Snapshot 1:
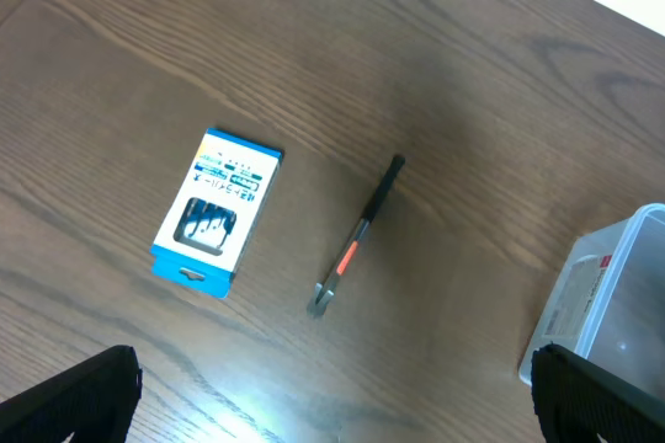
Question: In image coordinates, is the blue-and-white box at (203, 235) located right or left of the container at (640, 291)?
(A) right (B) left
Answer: B

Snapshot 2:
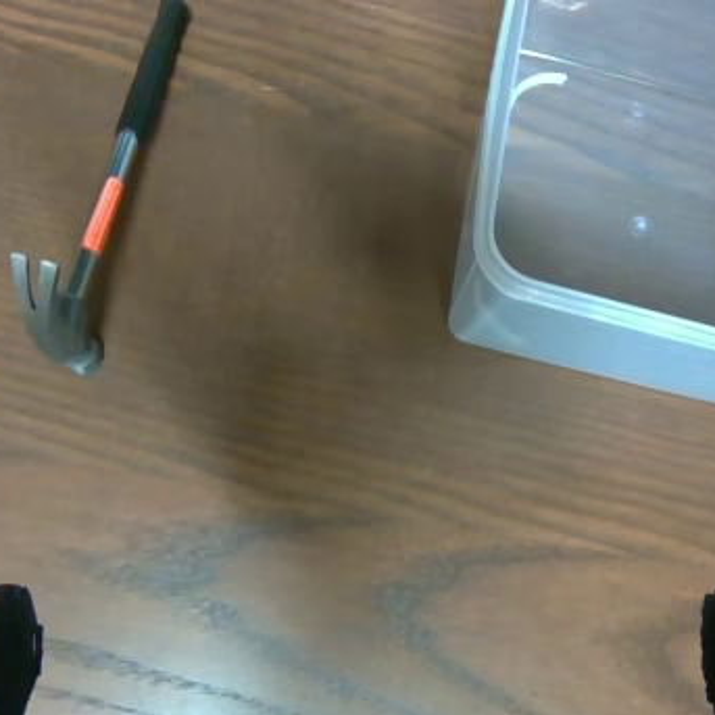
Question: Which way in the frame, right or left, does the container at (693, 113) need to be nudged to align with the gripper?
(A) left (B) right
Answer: A

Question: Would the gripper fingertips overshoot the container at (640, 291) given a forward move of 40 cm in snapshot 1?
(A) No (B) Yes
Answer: B

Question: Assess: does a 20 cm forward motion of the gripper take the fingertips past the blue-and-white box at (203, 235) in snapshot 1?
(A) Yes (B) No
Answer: B

